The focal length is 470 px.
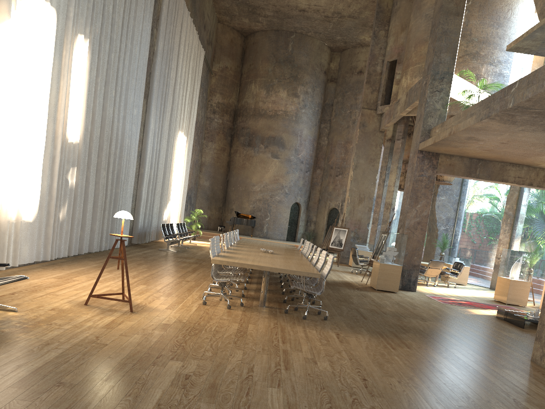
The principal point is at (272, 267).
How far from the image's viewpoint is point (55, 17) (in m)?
7.91

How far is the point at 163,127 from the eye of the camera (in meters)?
16.0

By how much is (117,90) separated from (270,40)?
1667 centimetres

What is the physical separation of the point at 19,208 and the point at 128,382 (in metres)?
5.23

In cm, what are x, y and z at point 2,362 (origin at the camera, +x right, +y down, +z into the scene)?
(-218, 77, 377)

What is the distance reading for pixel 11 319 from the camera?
500 centimetres

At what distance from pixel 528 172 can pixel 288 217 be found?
594 inches

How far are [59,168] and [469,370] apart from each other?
7816 millimetres

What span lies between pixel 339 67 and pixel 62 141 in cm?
2207

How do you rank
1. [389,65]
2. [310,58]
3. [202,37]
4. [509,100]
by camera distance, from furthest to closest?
1. [310,58]
2. [202,37]
3. [389,65]
4. [509,100]

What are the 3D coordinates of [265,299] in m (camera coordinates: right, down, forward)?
(-0.11, 0.53, 7.74)

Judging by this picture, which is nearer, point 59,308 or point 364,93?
point 59,308

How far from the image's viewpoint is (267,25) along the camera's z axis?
24872 mm

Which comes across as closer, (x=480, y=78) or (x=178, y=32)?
(x=480, y=78)

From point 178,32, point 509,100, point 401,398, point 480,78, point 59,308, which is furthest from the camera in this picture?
point 178,32

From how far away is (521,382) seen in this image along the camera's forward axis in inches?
211

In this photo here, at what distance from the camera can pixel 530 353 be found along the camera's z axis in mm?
7008

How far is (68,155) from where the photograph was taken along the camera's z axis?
30.2ft

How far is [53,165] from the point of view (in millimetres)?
8663

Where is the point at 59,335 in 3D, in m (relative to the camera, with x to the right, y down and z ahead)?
(-2.13, 0.68, 4.68)

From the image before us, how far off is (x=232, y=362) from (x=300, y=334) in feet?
5.83

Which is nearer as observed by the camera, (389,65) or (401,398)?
(401,398)

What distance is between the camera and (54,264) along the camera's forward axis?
9008mm
